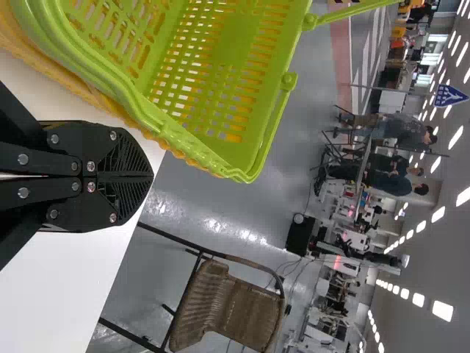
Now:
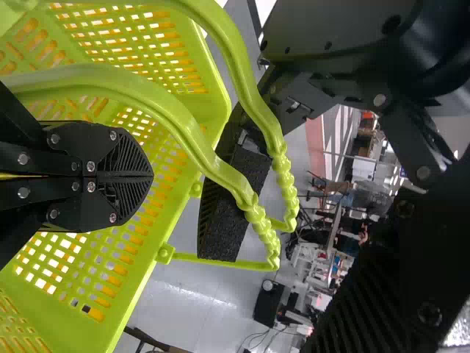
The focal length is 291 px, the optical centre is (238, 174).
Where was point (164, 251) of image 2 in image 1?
[288, 77]
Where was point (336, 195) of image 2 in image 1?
[365, 130]
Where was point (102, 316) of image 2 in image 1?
[240, 135]
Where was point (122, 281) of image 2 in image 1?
[252, 105]
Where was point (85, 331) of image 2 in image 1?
[227, 146]
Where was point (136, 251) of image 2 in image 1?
[261, 81]
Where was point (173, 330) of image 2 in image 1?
hidden
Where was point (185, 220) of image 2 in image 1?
hidden
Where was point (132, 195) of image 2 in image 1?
on the gripper
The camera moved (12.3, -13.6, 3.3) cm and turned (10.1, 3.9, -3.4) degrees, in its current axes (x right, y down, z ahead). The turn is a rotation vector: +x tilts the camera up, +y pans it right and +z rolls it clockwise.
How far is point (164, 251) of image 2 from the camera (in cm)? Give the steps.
In image 1: (288, 77)
Lens distortion: small
Corrected for the turn = (288, 77) rotated by (-10.1, -3.9, 3.4) degrees = (270, 134)
Shift in y = 134 - 251 = -117 px
Pixels from centre = 134 - 174 = -40 px
Depth = (focal length · move down - pixels from centre · move ahead) / shift = (291 · (-13.6) - (-40) · 3.3) / (-117) = (-3957.6 - (-132)) / (-117) = -3825.6 / (-117) = 32.7 cm
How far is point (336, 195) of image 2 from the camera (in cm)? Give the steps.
In image 1: (365, 130)
Lens distortion: small
Corrected for the turn = (365, 130) rotated by (-10.1, -3.9, 3.4) degrees = (342, 189)
Shift in x = 342 - 336 = 6 px, too small to triangulate
Depth by eye ≈ 530.1 cm
